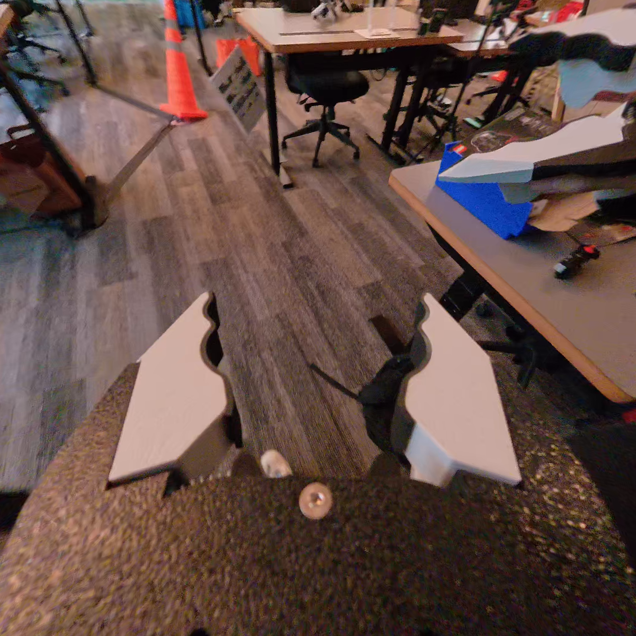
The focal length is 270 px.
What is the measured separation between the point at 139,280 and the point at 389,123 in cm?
226.4

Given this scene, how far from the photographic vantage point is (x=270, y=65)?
1607 mm

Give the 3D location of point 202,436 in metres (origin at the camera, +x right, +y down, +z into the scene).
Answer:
(-0.028, 0.029, 0.065)

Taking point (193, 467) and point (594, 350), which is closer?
point (193, 467)

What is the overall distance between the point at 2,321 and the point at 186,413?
1878 mm

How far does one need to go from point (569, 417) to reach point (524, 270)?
3.282 feet

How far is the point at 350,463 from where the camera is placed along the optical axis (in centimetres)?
102.2

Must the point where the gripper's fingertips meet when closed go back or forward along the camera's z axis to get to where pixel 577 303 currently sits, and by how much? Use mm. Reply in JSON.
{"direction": "forward", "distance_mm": 406}

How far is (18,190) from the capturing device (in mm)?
1488

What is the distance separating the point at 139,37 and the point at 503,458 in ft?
19.697

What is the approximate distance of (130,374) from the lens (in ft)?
0.269

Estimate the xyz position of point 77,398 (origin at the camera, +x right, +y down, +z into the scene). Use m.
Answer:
(-0.981, 0.330, 1.088)

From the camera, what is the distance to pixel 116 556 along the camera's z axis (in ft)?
0.143

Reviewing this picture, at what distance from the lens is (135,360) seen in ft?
3.916

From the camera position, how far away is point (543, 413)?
3.830ft

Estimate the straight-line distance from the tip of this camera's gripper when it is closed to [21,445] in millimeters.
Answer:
1459

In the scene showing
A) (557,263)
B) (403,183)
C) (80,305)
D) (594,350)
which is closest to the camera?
(594,350)

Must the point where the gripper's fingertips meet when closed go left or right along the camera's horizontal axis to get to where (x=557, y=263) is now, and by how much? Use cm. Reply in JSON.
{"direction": "right", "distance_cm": 55.9}

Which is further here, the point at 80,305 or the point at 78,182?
the point at 78,182

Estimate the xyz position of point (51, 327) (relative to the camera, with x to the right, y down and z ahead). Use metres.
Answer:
(-1.256, 0.046, 1.256)

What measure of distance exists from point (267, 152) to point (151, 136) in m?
1.012

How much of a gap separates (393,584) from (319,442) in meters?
1.111

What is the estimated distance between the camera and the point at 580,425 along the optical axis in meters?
1.112

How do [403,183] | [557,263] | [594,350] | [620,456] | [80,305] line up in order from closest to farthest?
[620,456]
[594,350]
[557,263]
[403,183]
[80,305]

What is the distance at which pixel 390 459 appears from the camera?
0.060 metres

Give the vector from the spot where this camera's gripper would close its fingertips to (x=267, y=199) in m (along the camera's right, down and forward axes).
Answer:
(-0.361, -0.830, 1.756)
